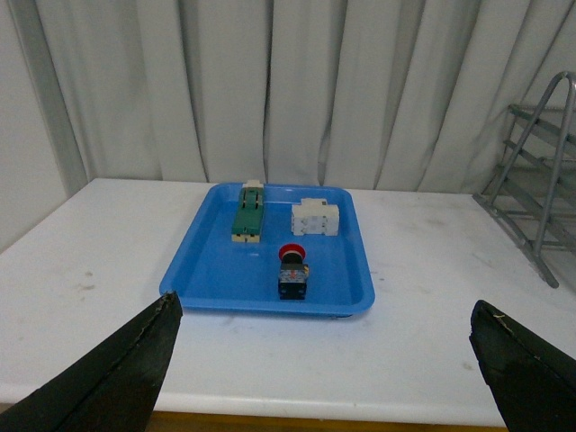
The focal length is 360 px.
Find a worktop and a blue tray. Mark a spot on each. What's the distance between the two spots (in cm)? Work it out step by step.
Worktop: pixel (432, 297), depth ≈ 47.4 cm
Blue tray: pixel (207, 274), depth ≈ 50.1 cm
Gap across the image ≈ 30.5 cm
Depth gap = 50.1 - 47.4 = 2.7 cm
Straight-line distance = √(gap across the image² + depth gap²) = √(30.5² + 2.7²) = 30.6 cm
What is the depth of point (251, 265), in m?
0.521
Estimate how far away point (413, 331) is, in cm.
42.4
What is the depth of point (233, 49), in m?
0.586
